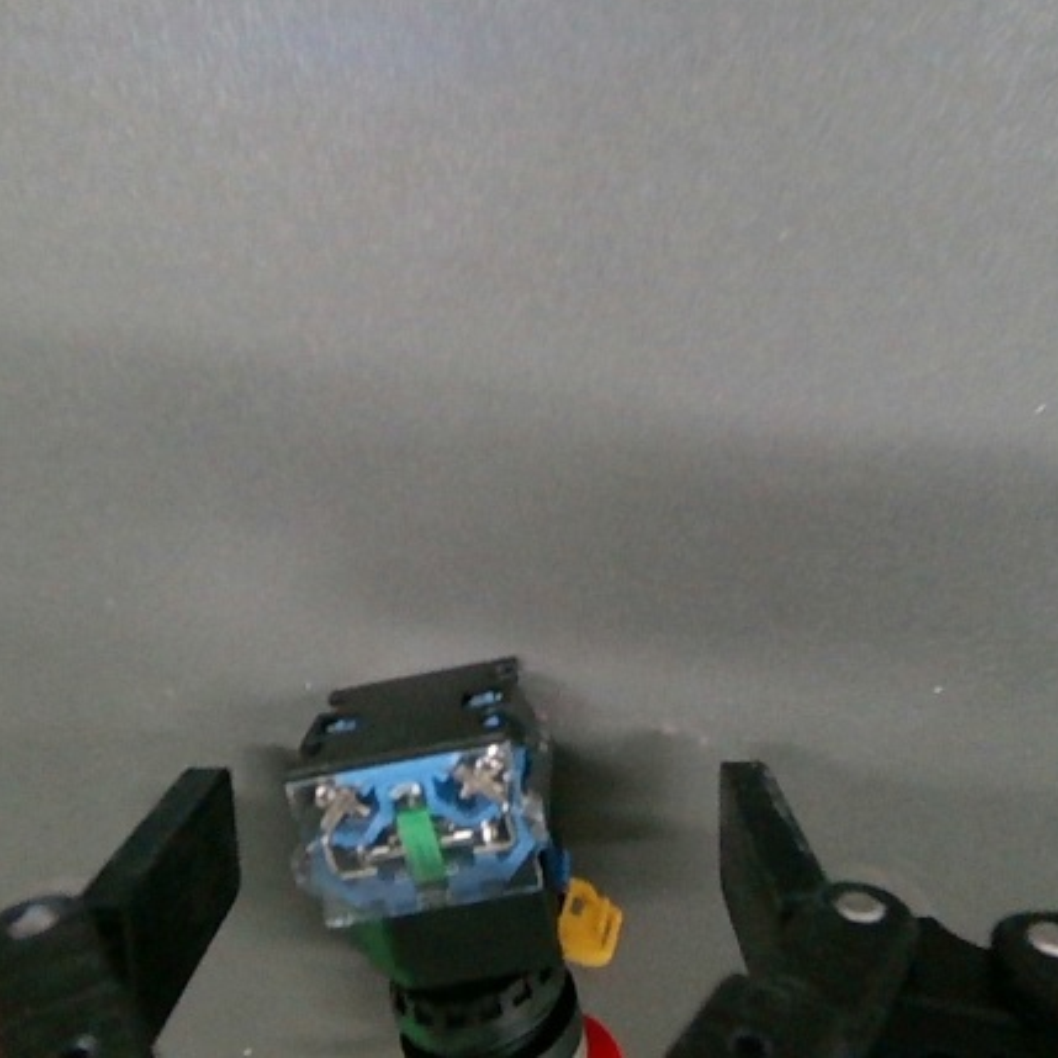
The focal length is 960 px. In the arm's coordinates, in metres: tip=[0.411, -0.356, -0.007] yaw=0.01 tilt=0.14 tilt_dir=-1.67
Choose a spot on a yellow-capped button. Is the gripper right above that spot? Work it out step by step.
Yellow-capped button: at (590, 921)
Spot straight below the gripper: (480, 838)
Error right in the image ≈ 0.018 m
Error up in the image ≈ 0.002 m
Image right, in the arm's axes = (cos(yaw), sin(yaw)) = (cos(0.01), sin(0.01)) = (1.000, 0.010)
Image up, in the arm's axes = (-sin(yaw), cos(yaw)) = (-0.010, 1.000)
Move = error right × image right + error up × image up = 0.018 × (1.000, 0.010) + 0.002 × (-0.010, 1.000) = (0.018, 0.002) m
New position = tip + move = (0.411, -0.356) + (0.018, 0.002) = (0.429, -0.354) m
Distance to move = √(0.018² + 0.002²) = 0.018 m
Lined up (within 0.02 m)? 0.018 < 0.02, so yes
